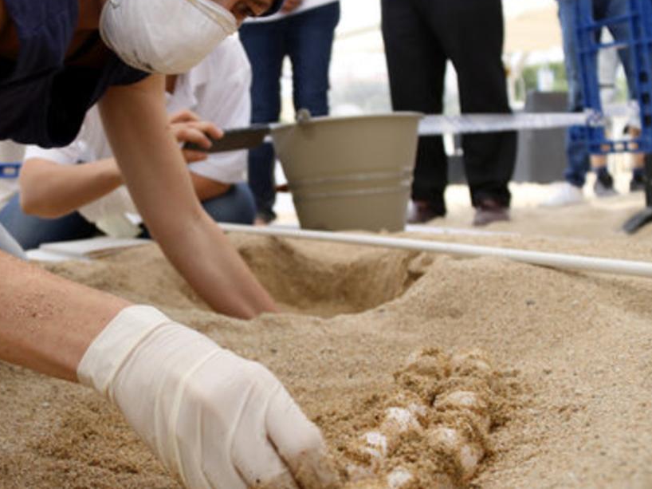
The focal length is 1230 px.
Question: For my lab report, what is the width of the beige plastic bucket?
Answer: Maybe 0.26 metres.

